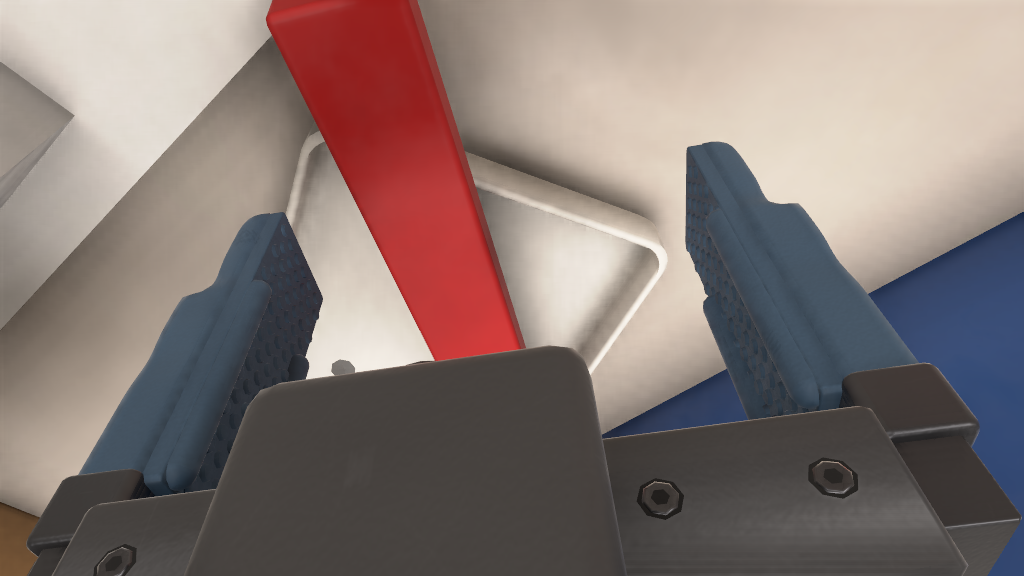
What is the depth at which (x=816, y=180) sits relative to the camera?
0.21m

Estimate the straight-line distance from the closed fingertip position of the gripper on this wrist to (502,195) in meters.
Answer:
0.04

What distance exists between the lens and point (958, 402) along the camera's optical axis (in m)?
0.08

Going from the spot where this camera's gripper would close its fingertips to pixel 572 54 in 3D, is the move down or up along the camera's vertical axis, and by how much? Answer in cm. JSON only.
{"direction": "up", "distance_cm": 5.3}

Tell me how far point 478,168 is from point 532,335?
0.08 m

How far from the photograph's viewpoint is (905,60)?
0.624ft

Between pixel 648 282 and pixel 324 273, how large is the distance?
0.374ft

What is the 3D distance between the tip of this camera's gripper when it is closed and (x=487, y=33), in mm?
62

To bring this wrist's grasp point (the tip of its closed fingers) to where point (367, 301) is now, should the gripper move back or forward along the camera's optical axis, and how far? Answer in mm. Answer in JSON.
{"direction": "forward", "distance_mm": 79}

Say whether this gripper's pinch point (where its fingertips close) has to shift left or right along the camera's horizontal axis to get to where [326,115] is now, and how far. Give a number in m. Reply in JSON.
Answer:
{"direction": "left", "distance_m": 0.038}

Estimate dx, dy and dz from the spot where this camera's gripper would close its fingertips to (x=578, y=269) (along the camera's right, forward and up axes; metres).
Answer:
(0.029, 0.074, -0.008)

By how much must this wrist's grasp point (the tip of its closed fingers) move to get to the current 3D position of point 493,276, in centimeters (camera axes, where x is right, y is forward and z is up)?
(0.0, 3.4, -1.1)

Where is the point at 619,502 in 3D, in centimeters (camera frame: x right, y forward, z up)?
(1.1, 6.8, -2.3)

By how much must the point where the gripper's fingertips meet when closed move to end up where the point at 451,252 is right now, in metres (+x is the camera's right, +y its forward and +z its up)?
(-0.012, 0.025, -0.005)

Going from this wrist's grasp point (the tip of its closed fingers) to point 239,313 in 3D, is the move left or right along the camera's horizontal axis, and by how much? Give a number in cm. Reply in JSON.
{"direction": "left", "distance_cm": 4.7}

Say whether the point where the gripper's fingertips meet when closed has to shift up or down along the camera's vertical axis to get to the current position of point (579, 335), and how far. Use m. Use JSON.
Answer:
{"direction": "down", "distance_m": 0.034}

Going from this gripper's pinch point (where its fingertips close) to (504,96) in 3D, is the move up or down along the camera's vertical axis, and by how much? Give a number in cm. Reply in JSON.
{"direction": "up", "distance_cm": 4.3}

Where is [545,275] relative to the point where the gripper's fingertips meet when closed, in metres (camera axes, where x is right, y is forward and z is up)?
(0.017, 0.075, -0.010)

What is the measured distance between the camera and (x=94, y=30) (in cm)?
14.8
